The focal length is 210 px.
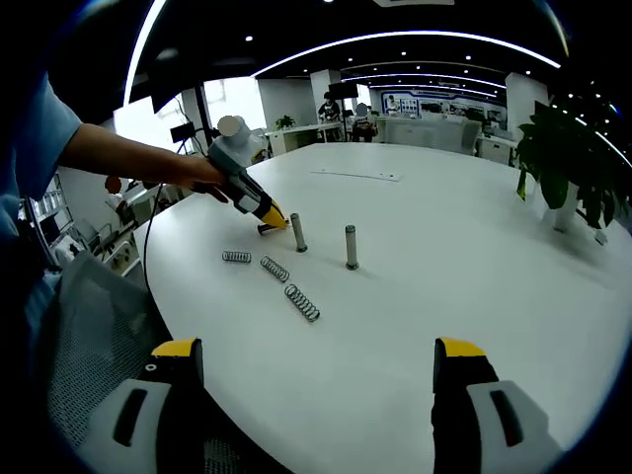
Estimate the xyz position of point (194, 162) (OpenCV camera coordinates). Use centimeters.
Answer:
(-18.6, -12.2, 25.1)

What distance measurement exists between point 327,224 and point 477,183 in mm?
480

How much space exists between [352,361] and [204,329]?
0.559 feet

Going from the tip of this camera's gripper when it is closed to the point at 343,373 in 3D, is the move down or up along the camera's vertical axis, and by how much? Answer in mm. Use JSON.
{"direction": "down", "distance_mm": 49}

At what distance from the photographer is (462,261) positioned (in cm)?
23.7

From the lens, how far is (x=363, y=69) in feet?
14.91

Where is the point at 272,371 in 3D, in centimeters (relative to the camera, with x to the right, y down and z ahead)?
(-4.3, 11.6, 16.2)

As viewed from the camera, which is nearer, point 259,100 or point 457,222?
point 457,222

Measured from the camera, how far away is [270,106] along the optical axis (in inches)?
177.36

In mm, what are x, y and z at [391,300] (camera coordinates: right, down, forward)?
(78, 61, 212)

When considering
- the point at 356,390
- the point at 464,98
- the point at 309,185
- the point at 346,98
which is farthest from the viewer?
the point at 464,98

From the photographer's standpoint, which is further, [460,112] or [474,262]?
[460,112]

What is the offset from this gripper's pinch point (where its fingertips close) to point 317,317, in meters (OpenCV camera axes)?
(-0.006, 0.013, 0.081)

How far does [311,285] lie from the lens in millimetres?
249

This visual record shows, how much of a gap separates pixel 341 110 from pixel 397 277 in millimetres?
4107

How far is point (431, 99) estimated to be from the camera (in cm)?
458.1

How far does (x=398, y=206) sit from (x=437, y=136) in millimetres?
793

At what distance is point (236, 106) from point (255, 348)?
17.835ft

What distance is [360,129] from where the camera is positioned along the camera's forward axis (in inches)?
153.98

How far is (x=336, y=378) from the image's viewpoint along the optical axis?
0.15 metres

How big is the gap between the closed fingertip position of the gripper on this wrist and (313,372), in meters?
0.06

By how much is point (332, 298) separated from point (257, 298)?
0.300 feet

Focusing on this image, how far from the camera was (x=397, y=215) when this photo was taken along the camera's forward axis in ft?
1.17

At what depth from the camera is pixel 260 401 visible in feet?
0.45

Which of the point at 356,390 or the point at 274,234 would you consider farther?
the point at 274,234

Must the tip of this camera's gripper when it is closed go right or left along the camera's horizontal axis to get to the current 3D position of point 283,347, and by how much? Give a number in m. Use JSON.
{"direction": "left", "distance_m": 0.039}

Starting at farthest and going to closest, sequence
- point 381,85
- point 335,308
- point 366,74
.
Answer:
point 381,85
point 366,74
point 335,308
